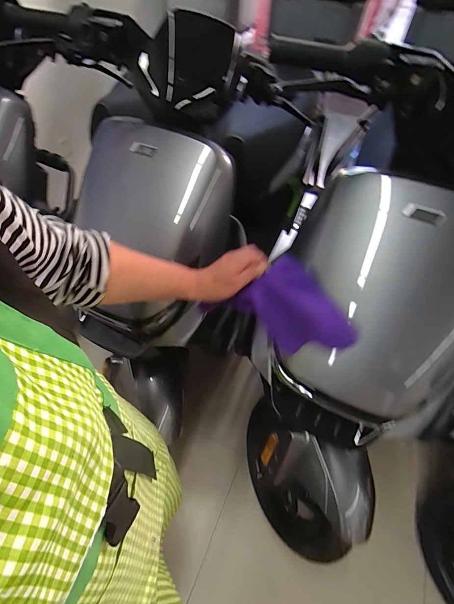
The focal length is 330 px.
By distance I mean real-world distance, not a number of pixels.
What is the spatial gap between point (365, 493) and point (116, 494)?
0.84 metres

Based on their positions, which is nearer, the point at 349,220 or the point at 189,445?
the point at 349,220

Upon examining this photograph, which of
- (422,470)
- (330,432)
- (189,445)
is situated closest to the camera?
(330,432)

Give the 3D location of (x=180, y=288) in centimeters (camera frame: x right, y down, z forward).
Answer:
(-7.0, -2.0, 47.9)

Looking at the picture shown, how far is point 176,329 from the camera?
0.76m

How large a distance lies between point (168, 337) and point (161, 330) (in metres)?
0.03

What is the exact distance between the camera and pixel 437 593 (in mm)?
1007

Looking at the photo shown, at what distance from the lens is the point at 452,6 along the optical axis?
1536mm

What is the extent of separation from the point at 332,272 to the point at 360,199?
0.27m

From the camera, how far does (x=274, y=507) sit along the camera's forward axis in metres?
1.02

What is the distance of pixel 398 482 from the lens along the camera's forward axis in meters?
1.11

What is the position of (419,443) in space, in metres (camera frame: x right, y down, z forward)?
(0.581, 0.429, 1.080)

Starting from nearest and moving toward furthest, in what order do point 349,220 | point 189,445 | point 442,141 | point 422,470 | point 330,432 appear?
point 442,141 → point 330,432 → point 349,220 → point 422,470 → point 189,445

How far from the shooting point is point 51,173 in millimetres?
970

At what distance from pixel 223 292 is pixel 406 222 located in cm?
56.2

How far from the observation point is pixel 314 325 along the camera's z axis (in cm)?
54.0

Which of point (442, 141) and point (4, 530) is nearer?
point (4, 530)

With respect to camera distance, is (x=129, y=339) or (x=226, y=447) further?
(x=226, y=447)

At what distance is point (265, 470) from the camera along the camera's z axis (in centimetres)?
90.9

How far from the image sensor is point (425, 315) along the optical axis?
919mm

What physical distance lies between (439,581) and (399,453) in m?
0.33

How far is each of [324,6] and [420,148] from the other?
4.746 ft

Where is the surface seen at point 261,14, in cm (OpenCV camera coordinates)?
(15.0, -133.2, 152.2)
